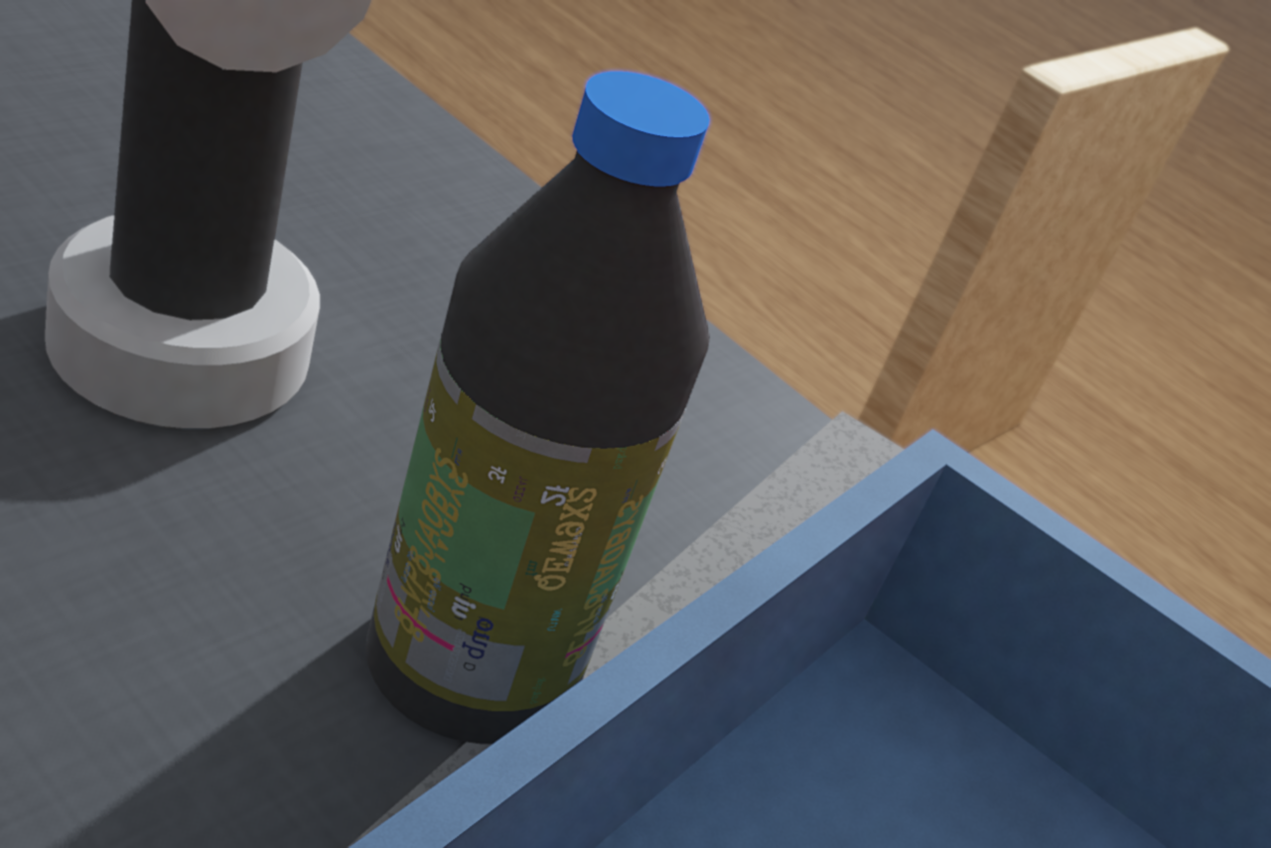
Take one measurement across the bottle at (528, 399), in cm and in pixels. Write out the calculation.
Real size ≈ 6.4 cm
Opposite edges: (434, 364), (668, 451)
Size in the image = √((668 - 434)² + (451 - 364)²) = 250 px
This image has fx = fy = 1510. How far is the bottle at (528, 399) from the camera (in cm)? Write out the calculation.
Depth = focal length × real size / size in the image = 1510 × 6.4 / 250 = 38.7 cm
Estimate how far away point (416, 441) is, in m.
0.406
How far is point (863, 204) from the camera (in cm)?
247.6
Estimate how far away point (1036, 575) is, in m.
0.474
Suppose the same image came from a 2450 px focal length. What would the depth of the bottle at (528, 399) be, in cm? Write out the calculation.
Depth = focal length × real size / size in the image = 2450 × 6.4 / 250 = 62.7 cm
